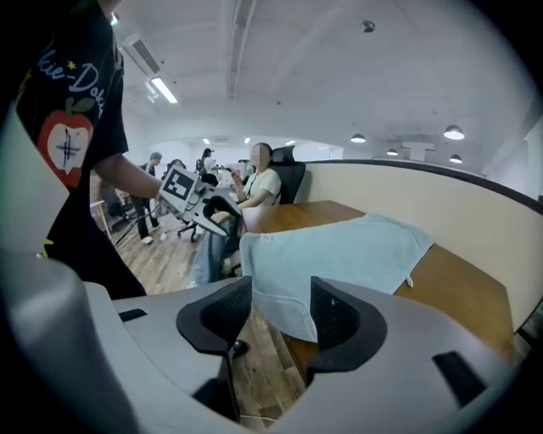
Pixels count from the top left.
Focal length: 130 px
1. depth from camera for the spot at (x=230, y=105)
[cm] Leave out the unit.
303.1
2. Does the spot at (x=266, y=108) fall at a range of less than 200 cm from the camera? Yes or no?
No.
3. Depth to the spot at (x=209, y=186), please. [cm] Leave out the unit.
28.9
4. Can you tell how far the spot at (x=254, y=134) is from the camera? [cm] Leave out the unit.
371.9
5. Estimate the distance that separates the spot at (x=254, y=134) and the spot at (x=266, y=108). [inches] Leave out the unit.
35.2
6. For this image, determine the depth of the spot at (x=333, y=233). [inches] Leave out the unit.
15.5
